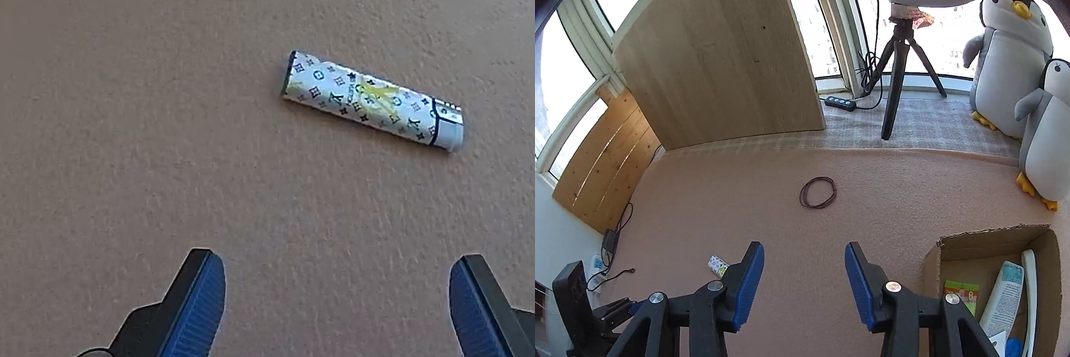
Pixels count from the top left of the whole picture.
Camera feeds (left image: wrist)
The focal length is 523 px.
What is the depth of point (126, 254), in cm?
16.4
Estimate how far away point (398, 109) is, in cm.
22.1
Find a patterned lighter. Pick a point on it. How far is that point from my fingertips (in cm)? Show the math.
Where the fingertips would meet: at (336, 260), depth ≈ 13.1 cm
Patterned lighter: at (373, 102), depth ≈ 21.8 cm
Forward = object depth − fingertip depth = 21.8 − 13.1 = 8.7 cm
Right of the fingertips ≈ 1.6 cm
Down from the fingertips ≈ -4.4 cm
Total distance = √(forward² + right² + down²) = √(8.7² + 1.6² + (-4.4)²) = 9.9 cm
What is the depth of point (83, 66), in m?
0.191
